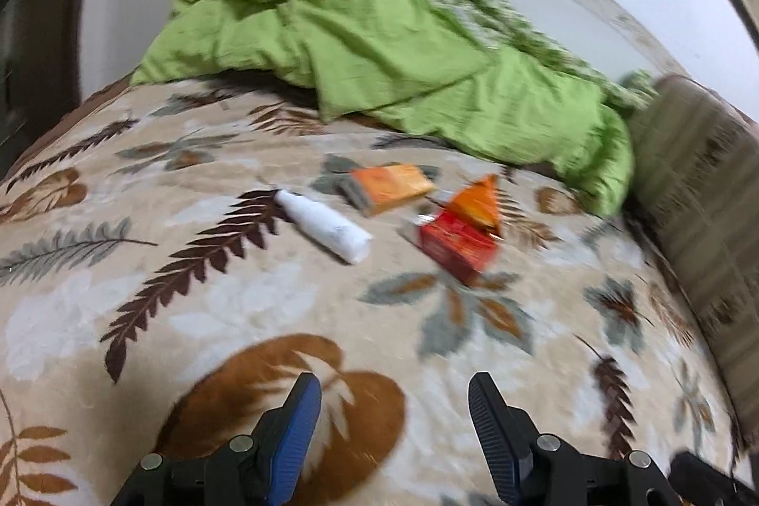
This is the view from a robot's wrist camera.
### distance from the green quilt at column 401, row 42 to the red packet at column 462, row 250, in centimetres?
about 39.0 centimetres

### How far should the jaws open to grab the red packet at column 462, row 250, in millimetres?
about 70 millimetres

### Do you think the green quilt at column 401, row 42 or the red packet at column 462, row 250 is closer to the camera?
the red packet

